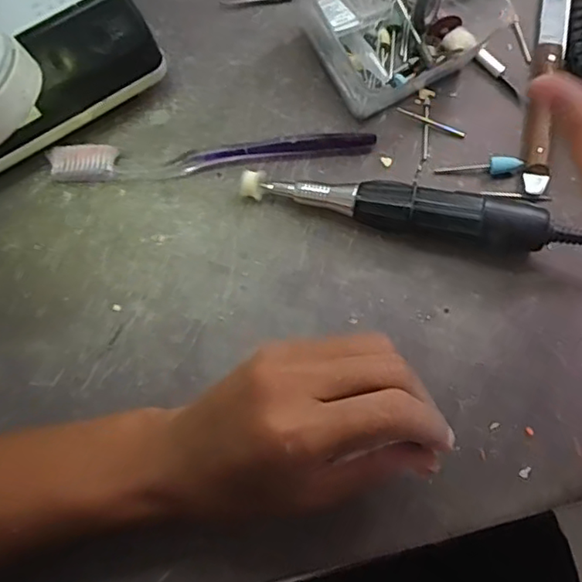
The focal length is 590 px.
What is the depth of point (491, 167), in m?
0.35
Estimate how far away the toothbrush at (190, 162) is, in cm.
34.6
